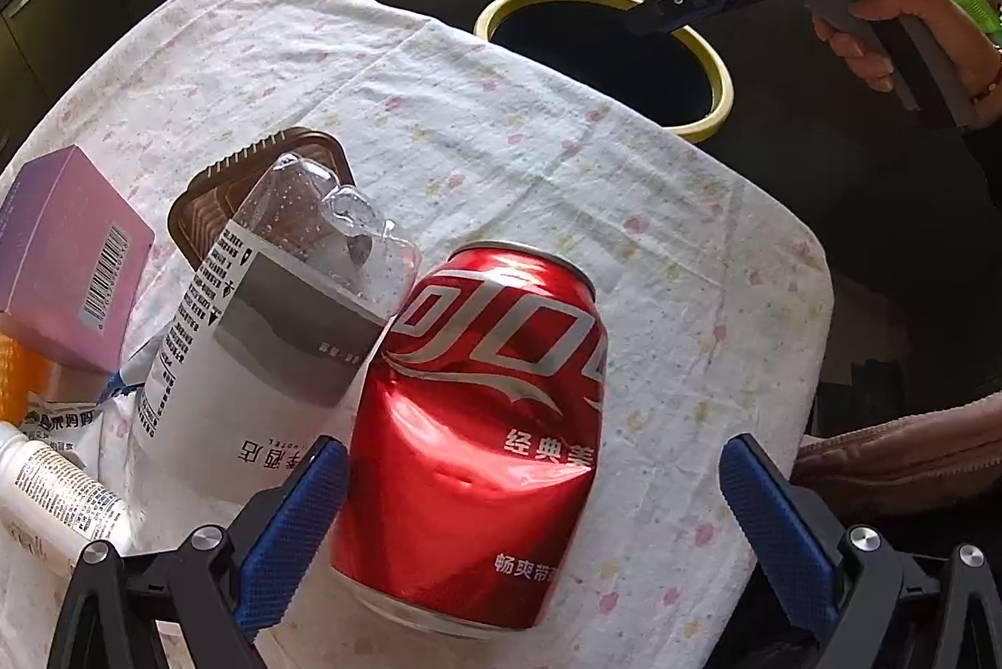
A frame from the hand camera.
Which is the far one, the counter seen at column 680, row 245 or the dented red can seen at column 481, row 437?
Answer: the counter
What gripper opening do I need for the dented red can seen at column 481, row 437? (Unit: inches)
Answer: 2.8 in
